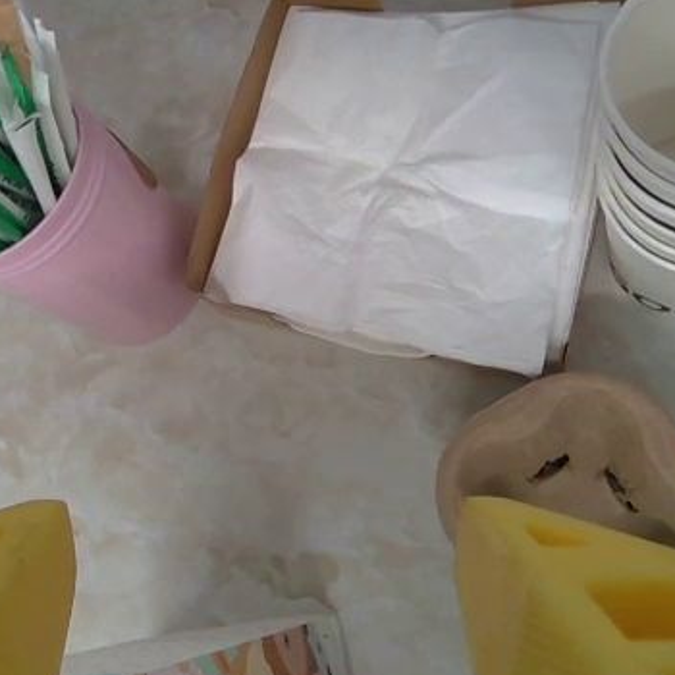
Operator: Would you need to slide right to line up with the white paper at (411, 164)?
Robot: yes
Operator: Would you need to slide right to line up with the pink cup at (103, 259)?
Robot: no
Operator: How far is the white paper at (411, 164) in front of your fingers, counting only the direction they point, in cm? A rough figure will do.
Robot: around 33 centimetres
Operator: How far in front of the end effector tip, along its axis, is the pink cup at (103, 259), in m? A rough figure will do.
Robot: around 0.29 metres
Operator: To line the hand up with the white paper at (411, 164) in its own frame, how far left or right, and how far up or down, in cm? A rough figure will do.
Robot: right by 8 centimetres; down by 7 centimetres
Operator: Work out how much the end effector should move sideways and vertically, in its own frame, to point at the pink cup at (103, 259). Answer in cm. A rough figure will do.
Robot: left by 8 centimetres; down by 10 centimetres
